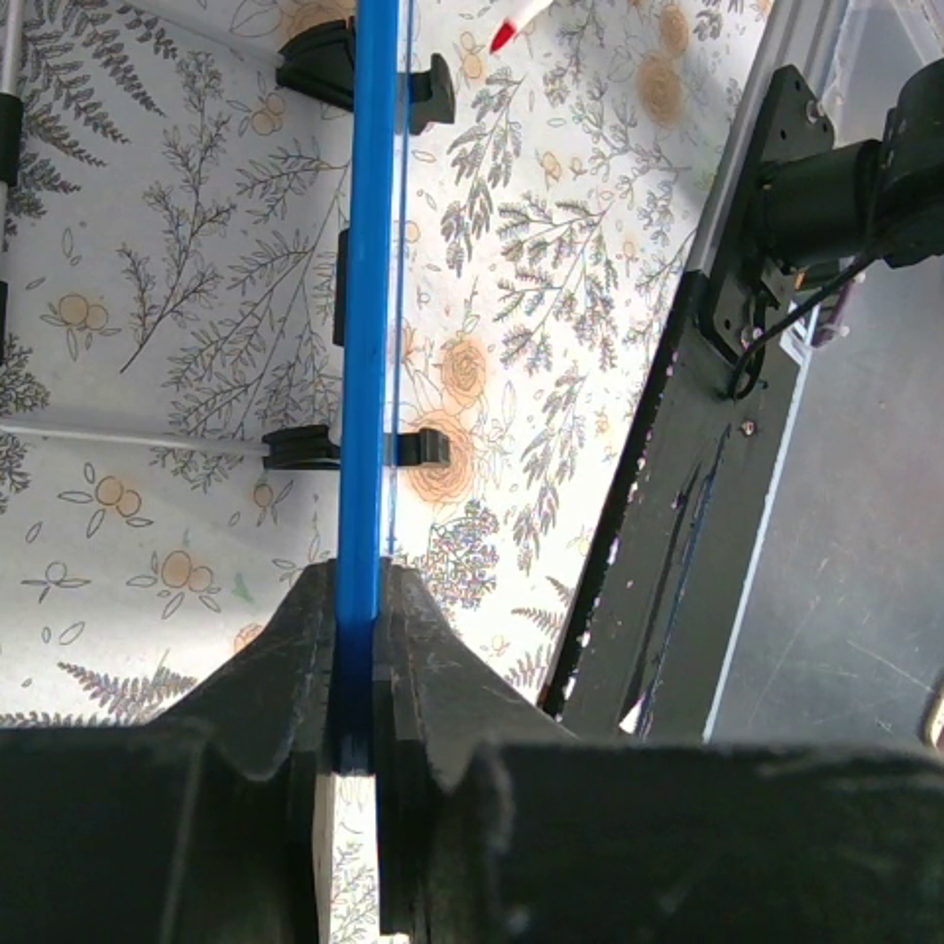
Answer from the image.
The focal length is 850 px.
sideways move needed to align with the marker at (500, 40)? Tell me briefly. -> Probably 0.057 m to the right.
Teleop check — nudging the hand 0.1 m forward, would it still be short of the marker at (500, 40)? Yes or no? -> Yes
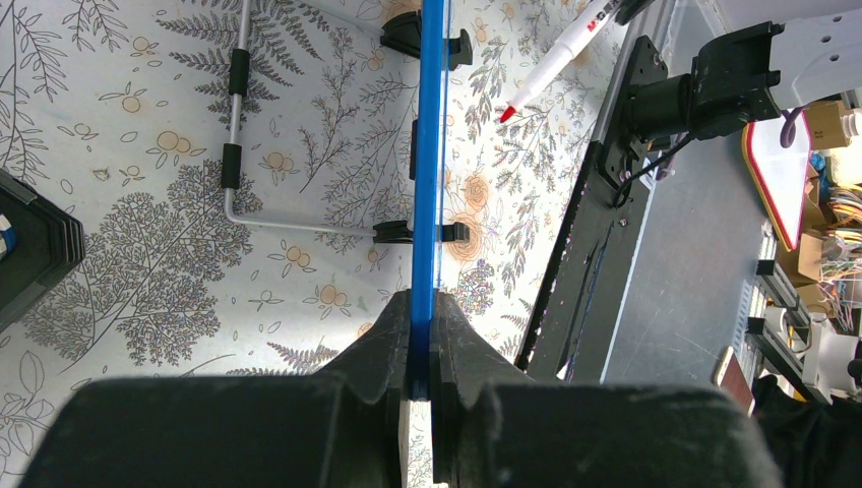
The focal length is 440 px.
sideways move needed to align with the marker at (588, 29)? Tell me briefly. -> Probably 0.060 m to the right.
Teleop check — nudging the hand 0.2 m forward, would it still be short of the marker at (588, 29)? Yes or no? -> No
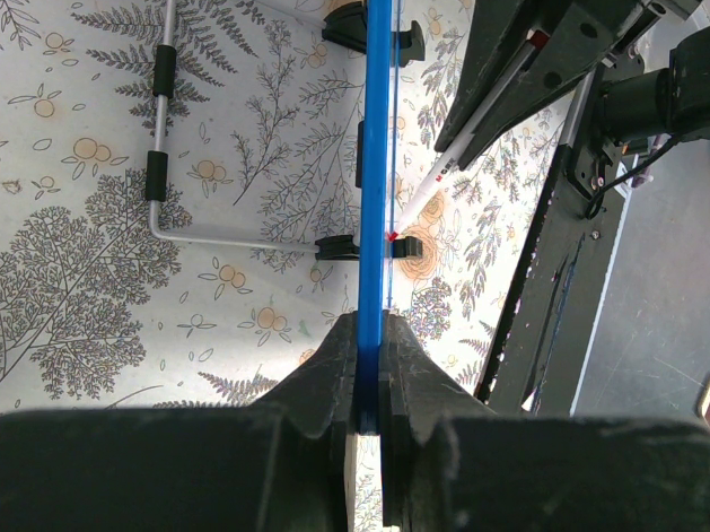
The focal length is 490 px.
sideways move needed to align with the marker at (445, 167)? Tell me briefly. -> Probably 0.036 m to the right.
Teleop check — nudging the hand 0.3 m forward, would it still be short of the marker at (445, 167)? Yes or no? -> No
